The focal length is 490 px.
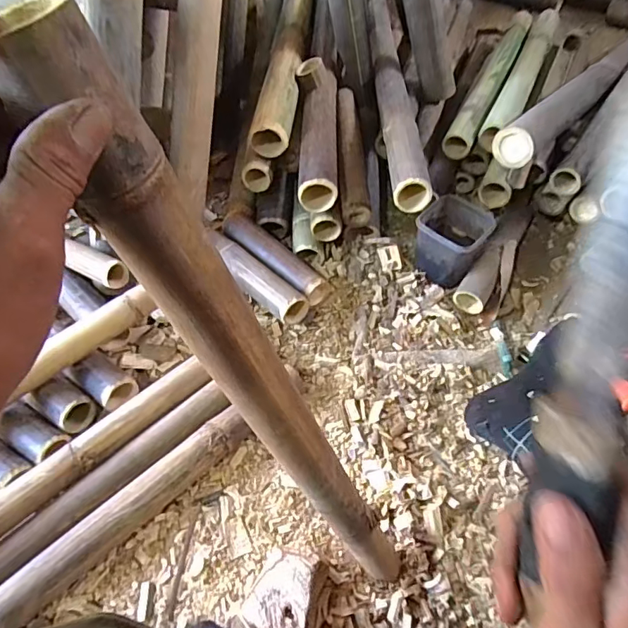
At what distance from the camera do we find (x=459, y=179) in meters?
1.065

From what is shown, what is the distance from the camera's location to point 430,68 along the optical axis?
1.050 m

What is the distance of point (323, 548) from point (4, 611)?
1.225 feet

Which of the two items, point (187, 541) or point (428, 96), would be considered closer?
point (187, 541)

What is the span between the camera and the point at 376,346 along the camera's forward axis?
828 millimetres

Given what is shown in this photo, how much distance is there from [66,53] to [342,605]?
0.620 metres

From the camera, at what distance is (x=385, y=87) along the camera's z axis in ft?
3.371

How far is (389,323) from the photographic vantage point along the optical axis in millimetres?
857

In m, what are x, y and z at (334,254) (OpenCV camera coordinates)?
(0.039, -0.116, 0.947)

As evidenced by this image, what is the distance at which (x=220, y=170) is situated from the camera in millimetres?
1155

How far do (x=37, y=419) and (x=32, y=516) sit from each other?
14.1 cm

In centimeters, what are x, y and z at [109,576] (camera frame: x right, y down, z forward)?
(-25.9, 33.3, 62.1)

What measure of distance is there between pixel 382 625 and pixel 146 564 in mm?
304

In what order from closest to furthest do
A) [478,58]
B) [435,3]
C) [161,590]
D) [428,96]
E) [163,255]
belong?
1. [163,255]
2. [161,590]
3. [435,3]
4. [428,96]
5. [478,58]

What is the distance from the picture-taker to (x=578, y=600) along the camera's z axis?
0.215 meters

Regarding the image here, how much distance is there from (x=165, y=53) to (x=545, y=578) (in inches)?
40.71

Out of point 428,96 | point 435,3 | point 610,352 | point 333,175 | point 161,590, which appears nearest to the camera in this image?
point 610,352

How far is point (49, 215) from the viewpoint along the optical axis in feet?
0.591

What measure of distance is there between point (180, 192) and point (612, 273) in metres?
0.202

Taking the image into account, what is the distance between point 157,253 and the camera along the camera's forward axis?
247 mm

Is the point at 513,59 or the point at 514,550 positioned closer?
the point at 514,550

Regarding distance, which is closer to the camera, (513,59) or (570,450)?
(570,450)

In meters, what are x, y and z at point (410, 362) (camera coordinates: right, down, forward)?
(0.158, 0.080, 0.801)
